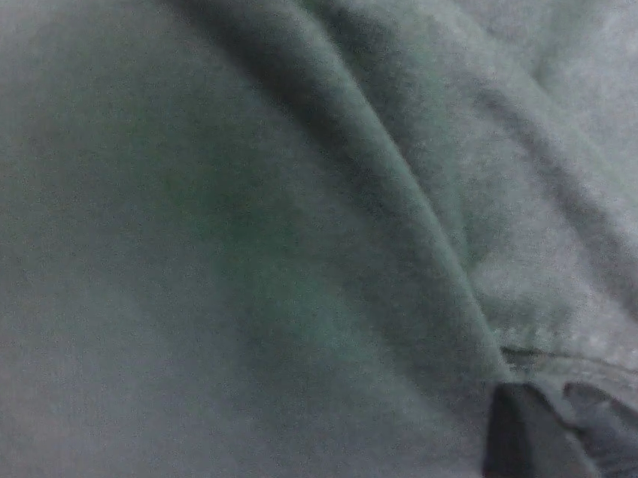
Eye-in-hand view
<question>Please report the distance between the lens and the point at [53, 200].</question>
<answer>approximately 5.7 inches</answer>
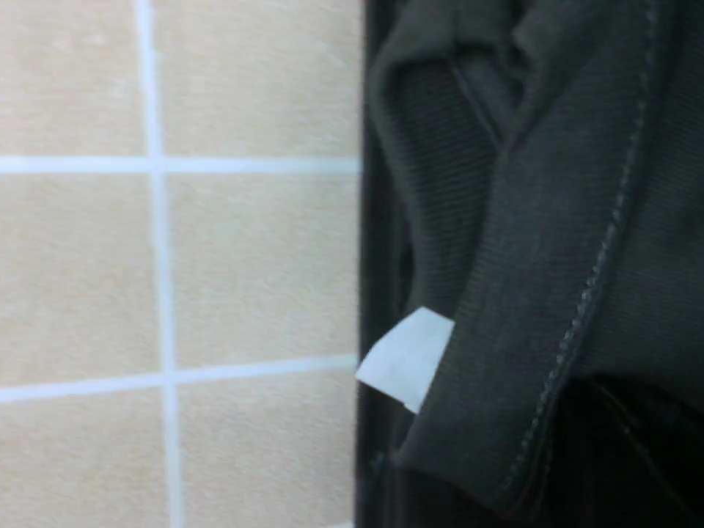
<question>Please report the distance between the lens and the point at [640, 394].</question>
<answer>approximately 4.2 inches</answer>
